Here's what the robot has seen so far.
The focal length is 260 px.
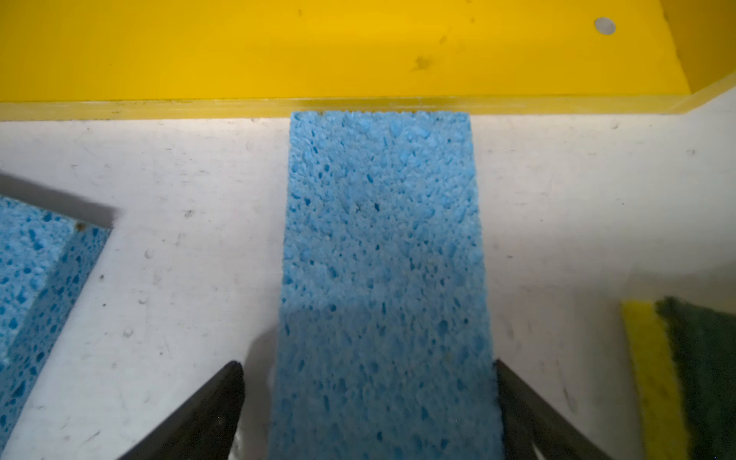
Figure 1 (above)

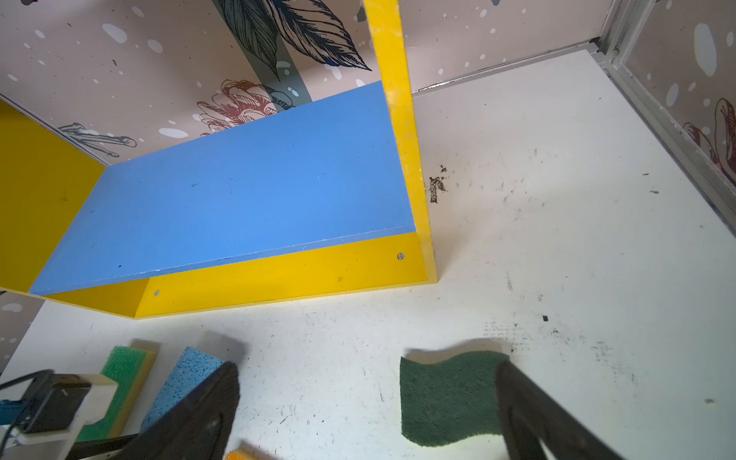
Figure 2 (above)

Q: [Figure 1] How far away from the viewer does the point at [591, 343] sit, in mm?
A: 101 millimeters
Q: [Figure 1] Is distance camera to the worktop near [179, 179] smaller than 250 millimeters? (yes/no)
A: yes
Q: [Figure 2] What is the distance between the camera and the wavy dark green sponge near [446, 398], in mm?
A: 252 millimeters
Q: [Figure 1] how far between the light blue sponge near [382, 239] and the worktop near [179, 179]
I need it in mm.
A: 94 millimeters
